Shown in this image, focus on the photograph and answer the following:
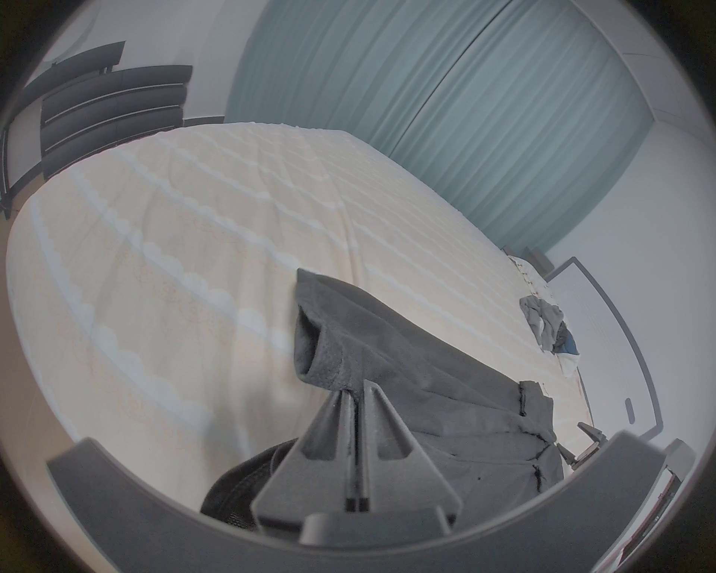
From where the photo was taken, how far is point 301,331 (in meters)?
0.145

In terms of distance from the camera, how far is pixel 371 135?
1177 millimetres

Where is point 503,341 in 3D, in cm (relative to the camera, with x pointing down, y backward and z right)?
(11.6, -34.1, 31.1)

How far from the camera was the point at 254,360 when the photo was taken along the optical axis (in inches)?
4.61

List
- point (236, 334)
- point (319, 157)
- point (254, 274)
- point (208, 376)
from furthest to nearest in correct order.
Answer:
point (319, 157) > point (254, 274) > point (236, 334) > point (208, 376)

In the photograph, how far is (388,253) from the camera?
0.292 metres

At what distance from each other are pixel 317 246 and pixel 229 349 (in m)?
0.142

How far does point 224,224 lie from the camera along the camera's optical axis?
166 mm

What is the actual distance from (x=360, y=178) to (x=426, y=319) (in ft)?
1.304

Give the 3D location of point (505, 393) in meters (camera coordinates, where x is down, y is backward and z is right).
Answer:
(0.166, -0.231, 0.232)

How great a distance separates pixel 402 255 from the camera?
313mm

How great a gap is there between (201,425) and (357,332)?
132 millimetres

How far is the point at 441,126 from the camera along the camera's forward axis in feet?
3.376

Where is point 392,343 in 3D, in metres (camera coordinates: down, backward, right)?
(0.053, -0.175, 0.033)

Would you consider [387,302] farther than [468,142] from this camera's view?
No

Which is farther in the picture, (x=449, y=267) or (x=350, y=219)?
(x=449, y=267)

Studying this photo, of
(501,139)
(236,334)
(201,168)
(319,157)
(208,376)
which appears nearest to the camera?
(208,376)

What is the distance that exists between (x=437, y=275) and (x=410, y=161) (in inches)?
51.11

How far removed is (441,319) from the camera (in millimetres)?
264

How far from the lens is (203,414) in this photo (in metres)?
0.082

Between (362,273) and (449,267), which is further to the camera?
(449,267)

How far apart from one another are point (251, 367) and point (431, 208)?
0.763m

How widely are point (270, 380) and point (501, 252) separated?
5.103 ft
